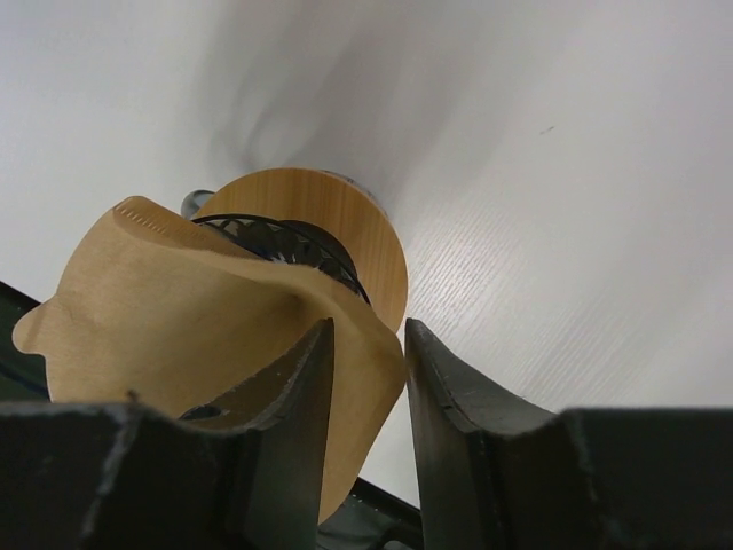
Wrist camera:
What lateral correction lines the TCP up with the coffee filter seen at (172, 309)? 6.4 centimetres left
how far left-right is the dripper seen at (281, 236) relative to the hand 2.9 centimetres left
